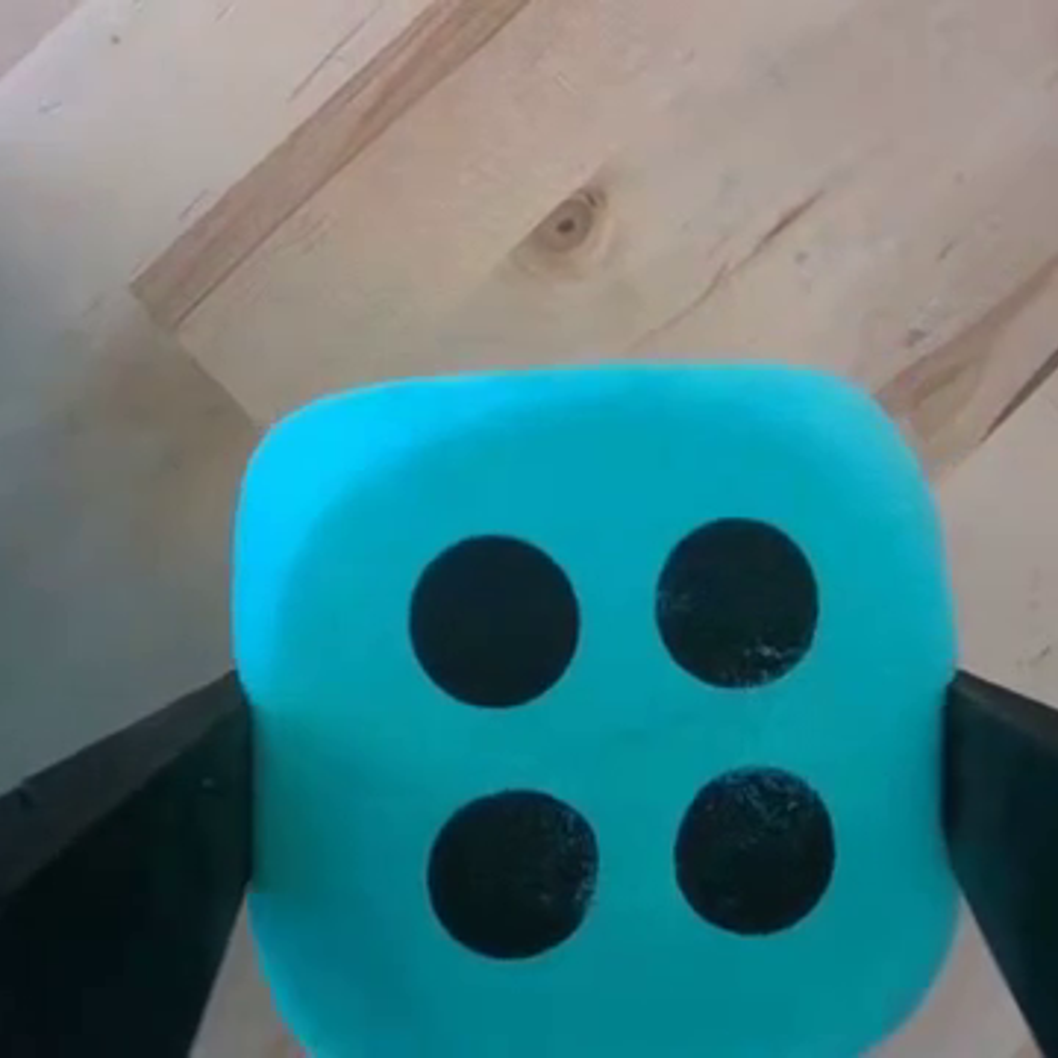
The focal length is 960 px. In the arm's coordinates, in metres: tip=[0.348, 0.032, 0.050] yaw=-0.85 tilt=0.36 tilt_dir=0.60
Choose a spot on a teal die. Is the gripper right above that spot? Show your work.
Teal die: pixel (592, 706)
Going straight down, the gripper lands at: (601, 702)
Offset right in the image ~ -0.003 m
Offset up in the image ~ 0.001 m
Image right, in the arm's axes = (cos(yaw), sin(yaw)) = (cos(-0.85), sin(-0.85)) = (0.660, -0.751)
Image up, in the arm's axes = (-sin(yaw), cos(yaw)) = (0.751, 0.660)
Move = offset right * image right + offset up * image up = -0.003 * (0.660, -0.751) + 0.001 * (0.751, 0.660) = (-0.001, 0.003) m
Goal = tip + move = (0.348, 0.032) + (-0.001, 0.003) = (0.347, 0.035) m
Distance to move = sqrt((-0.001)**2 + 0.003**2) = 0.003 m
Lined up (within 0.02 m)? 0.003 < 0.02, so yes
